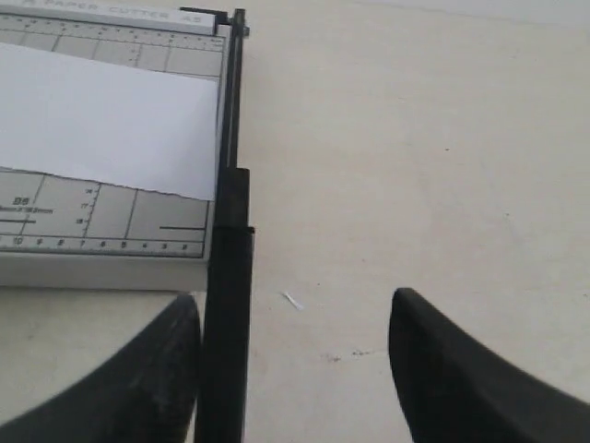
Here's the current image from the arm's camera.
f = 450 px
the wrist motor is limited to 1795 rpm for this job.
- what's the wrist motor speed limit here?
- 1795 rpm
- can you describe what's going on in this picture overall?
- a paper cutter with a printed grid sits on a pale, slightly marked tabletop, with a white sheet of paper lying on it. its long black arm runs down the side, and two dark gripper fingers poke in from the bottom edge. the right side of the table is mostly empty.
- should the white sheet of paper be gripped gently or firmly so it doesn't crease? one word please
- gently
